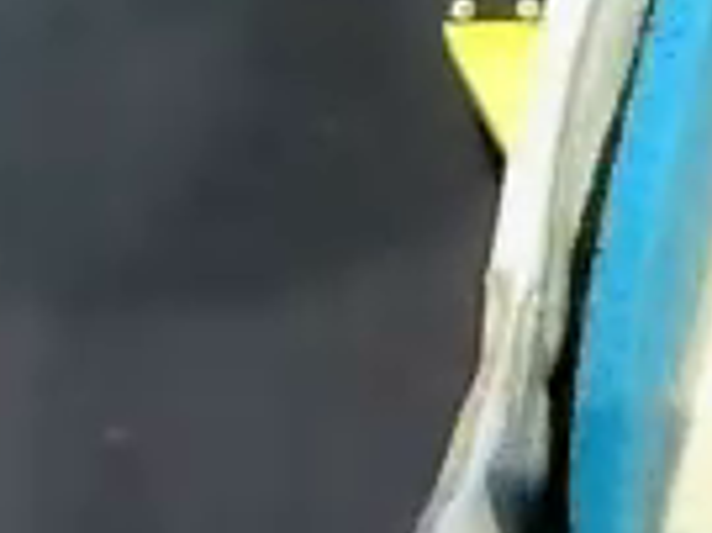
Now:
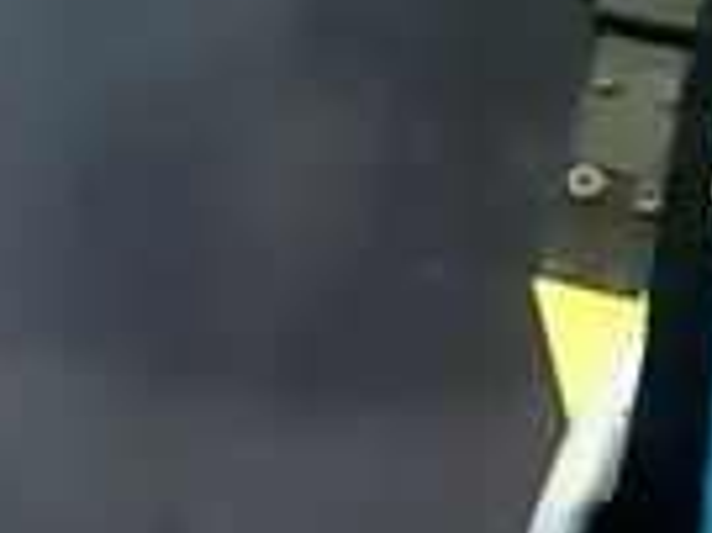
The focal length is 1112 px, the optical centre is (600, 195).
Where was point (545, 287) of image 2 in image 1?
[458, 34]
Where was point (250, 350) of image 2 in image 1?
[163, 255]
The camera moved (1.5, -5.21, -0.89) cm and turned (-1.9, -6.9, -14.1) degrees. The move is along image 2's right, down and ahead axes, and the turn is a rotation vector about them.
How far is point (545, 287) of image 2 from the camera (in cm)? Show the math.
Same point in image 1: (458, 34)
Lens distortion: small
Corrected for the turn = (458, 34) rotated by (1.9, 6.9, 14.1) degrees = (639, -16)
Shift in y = -16 - 287 = -303 px
Pixels from centre = -16 - 195 = -211 px
Depth = (focal length × move down - pixels from centre × move ahead) / shift = (1112 × (-5.21) - (-211) × (-0.89)) / (-303) = (-5793.52 - 187.79) / (-303) = -5981.31 / (-303) = 19.7 cm
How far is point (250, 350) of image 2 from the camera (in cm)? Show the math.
Same point in image 1: (163, 255)
Lens distortion: too large to triangulate
Estimated depth ≈ 25.5 cm
